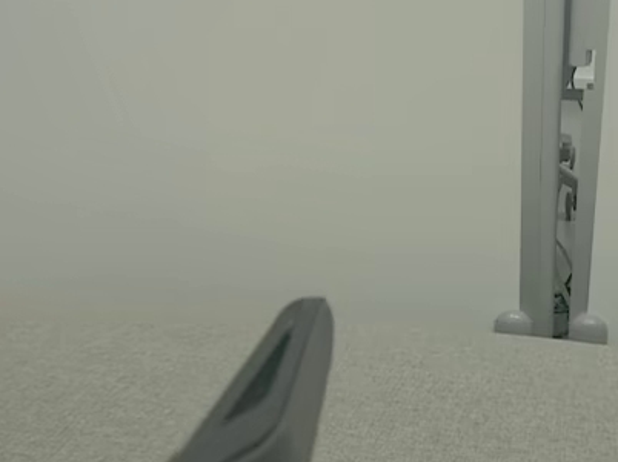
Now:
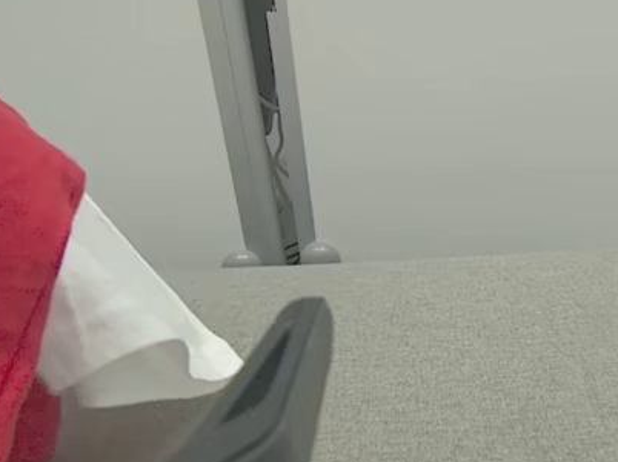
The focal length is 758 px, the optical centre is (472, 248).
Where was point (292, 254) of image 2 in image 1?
[562, 320]
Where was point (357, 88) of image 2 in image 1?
out of view
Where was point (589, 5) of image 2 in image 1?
out of view
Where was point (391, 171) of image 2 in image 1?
out of view
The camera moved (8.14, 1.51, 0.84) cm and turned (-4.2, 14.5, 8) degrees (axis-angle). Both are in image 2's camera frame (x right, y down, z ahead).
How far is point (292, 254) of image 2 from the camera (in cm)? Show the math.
In image 1: (562, 320)
Lens distortion: small
Without the rotation = (562, 320) rotated by (4.2, -14.5, -8) degrees = (375, 264)
Parallax in x = 375 - 292 = 83 px
Pixels from centre = 375 - 472 = -97 px
Depth = (focal length * move right - pixels from centre * move ahead) / parallax = (758 * 8.14 - (-97) * 0.84) / 83 = (6170.12 - (-81.48)) / 83 = 6251.6 / 83 = 75.3 cm
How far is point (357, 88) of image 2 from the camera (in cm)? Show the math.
In image 1: out of view, so can't triangulate
Estimated depth ≈ 67.8 cm
